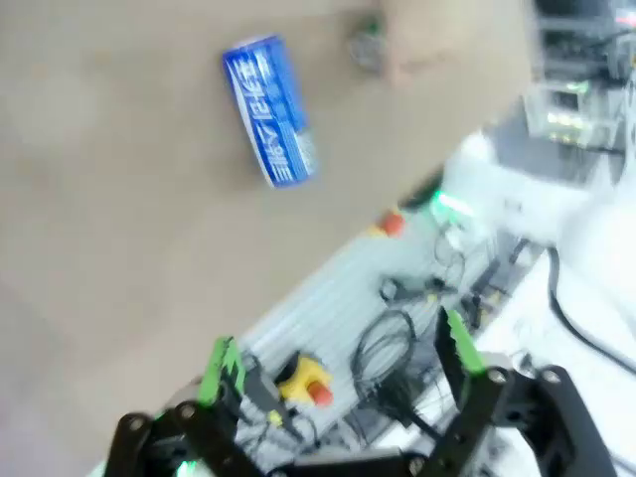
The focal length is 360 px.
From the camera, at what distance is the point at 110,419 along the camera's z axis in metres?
0.34

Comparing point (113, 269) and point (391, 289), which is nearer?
point (113, 269)

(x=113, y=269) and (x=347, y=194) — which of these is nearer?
(x=113, y=269)

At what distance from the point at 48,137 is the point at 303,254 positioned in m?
0.29

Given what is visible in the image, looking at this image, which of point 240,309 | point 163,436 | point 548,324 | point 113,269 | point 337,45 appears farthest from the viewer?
point 548,324

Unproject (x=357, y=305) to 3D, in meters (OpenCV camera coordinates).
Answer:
(0.075, 0.121, 0.699)

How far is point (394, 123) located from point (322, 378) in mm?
454

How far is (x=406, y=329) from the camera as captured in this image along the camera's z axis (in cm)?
82.0

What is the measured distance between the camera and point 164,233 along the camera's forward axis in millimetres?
316

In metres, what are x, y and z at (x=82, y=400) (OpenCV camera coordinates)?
(-0.264, 0.176, 0.315)

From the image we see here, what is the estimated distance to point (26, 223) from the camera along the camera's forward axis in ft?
0.78

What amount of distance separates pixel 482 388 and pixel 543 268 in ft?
3.54

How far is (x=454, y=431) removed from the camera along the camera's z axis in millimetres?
77

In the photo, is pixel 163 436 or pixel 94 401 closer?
pixel 163 436

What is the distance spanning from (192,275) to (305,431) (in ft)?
1.85

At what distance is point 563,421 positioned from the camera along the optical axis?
7.2cm

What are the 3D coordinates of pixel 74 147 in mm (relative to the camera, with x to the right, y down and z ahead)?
(-204, -80, 244)

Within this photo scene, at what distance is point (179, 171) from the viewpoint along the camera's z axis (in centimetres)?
30.4

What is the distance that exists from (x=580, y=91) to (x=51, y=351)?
2853 mm

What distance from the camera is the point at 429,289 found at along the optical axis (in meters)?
0.76

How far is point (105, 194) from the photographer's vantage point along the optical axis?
27.3 cm

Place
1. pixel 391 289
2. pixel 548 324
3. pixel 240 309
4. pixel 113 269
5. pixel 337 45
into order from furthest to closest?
1. pixel 548 324
2. pixel 391 289
3. pixel 240 309
4. pixel 337 45
5. pixel 113 269
